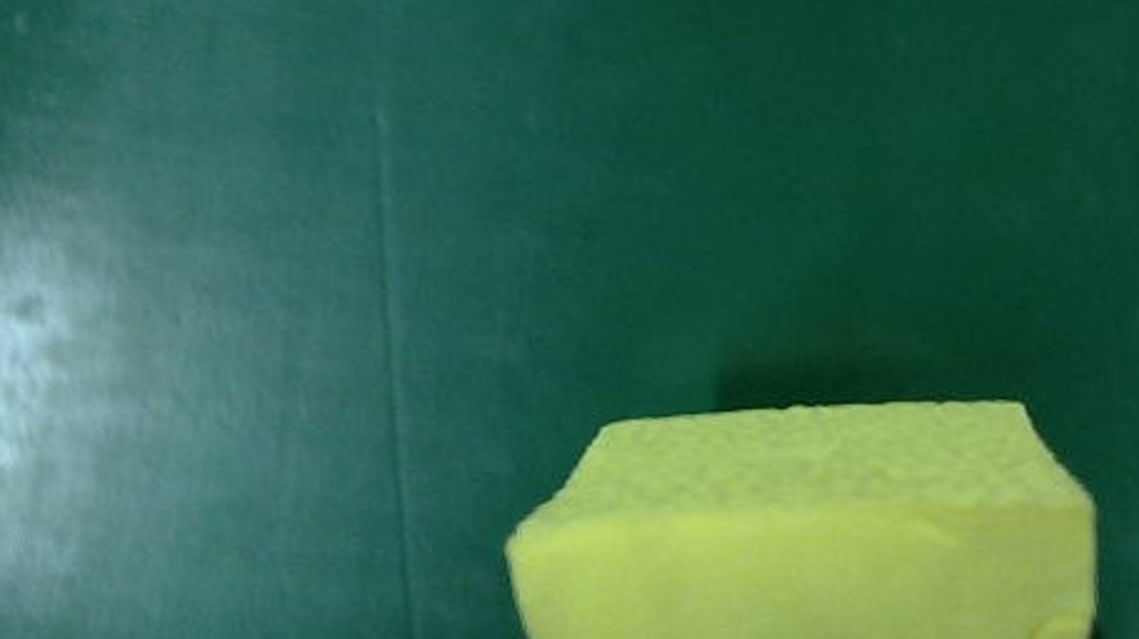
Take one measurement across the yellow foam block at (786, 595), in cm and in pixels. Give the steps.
Physical size ≈ 6.4 cm
Opposite edges: (518, 595), (1092, 595)
Size in pixels = 1092 - 518 = 574 px
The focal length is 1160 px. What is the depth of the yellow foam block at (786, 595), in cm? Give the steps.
Distance from the camera = focal length * physical size / size in pixels = 1160 * 6.4 / 574 = 12.9 cm
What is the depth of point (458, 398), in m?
0.193
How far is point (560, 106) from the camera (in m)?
0.194
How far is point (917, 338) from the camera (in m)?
0.194
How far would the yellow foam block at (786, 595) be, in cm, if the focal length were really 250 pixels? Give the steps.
Distance from the camera = focal length * physical size / size in pixels = 250 * 6.4 / 574 = 2.8 cm
